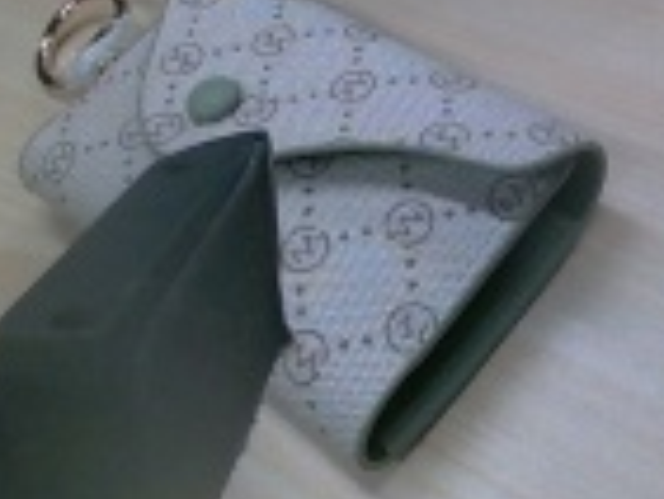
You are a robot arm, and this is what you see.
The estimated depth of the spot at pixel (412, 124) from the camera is 17.2 cm.
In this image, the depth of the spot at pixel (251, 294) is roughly 9.7 cm.
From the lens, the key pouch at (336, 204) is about 17.7 cm away.
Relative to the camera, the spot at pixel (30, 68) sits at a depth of 26.2 cm.
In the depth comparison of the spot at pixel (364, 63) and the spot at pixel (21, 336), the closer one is the spot at pixel (21, 336).
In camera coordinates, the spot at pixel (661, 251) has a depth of 17.4 cm.
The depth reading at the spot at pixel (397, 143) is 17.0 cm.
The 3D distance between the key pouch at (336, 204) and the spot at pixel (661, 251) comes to 5.7 cm.
